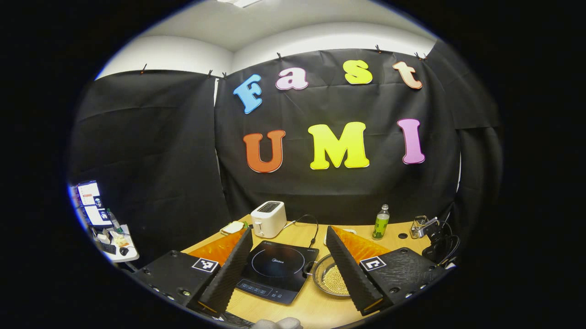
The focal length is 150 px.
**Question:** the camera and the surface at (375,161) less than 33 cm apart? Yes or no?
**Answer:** No

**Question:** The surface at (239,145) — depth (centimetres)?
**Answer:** About 105.4 cm.

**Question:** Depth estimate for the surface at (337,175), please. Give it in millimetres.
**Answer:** I'd say 839 mm.

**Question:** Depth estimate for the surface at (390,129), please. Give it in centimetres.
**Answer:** About 71.0 cm from the camera.

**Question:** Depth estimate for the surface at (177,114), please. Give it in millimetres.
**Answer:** Approximately 838 mm.

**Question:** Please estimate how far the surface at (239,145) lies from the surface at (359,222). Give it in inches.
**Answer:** 41.4 in

